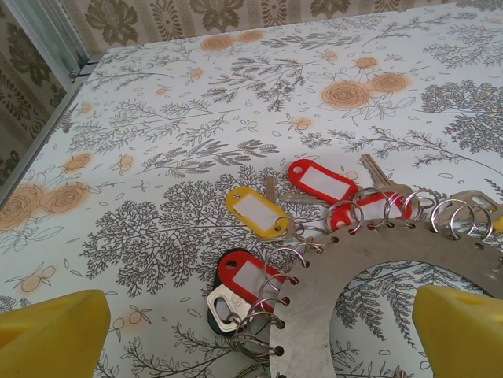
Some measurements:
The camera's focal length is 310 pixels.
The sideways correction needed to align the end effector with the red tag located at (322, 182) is 4.3cm right.
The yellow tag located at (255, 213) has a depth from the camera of 19.8cm.
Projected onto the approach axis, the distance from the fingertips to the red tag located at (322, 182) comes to 11.7cm.
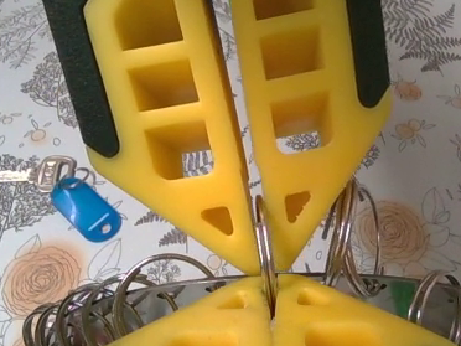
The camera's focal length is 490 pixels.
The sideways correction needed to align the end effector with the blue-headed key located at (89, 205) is 10.1cm left.
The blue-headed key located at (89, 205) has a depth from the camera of 27.8cm.
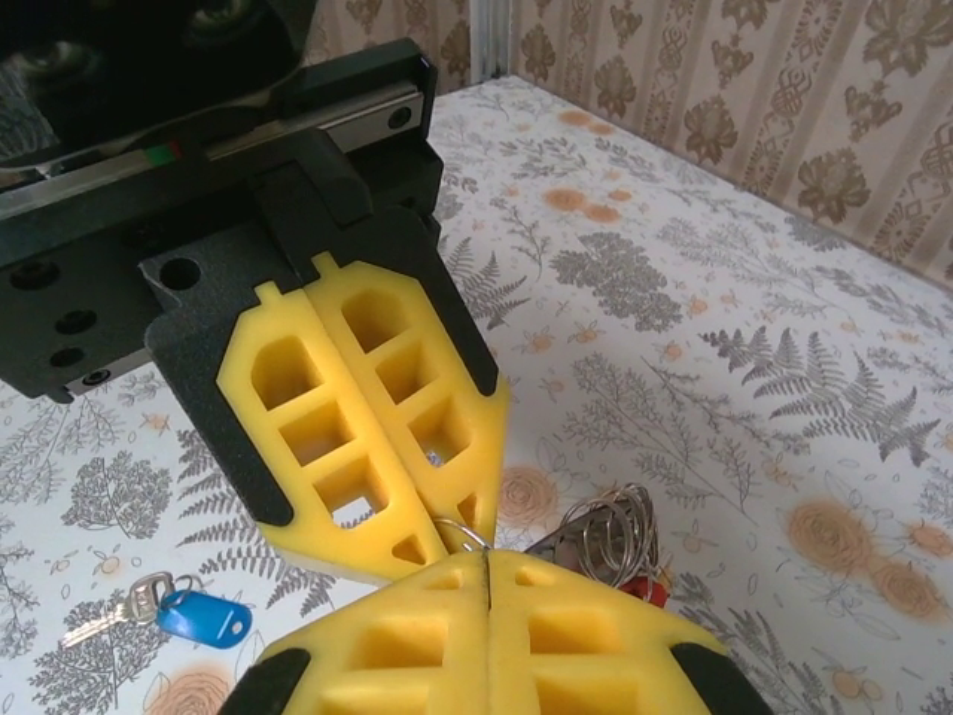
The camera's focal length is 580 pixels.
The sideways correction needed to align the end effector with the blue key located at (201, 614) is 14.1cm left.
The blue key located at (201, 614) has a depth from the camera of 29.1cm.
